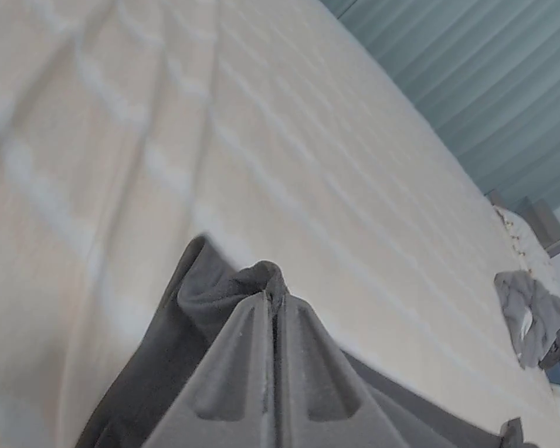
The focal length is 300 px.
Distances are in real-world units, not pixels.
pixel column 142, row 88 ↔ pixel column 43, row 211 distance ... 11 centimeters
range pixel column 317, row 199 to pixel column 501, row 34 ... 154 centimeters
pixel column 501, row 34/pixel column 317, row 199 farther from lens ... pixel column 501, row 34
camera range to pixel column 4, row 294 ... 10 centimeters
distance from camera to pixel column 517, row 260 ... 103 centimeters
camera-to-pixel column 109, row 219 distance ... 15 centimeters
relative depth pixel column 142, row 88 wrt pixel column 43, row 211 ... 7 centimeters
estimated 3D distance, pixel column 4, row 294 to pixel column 517, row 260 ... 140 centimeters
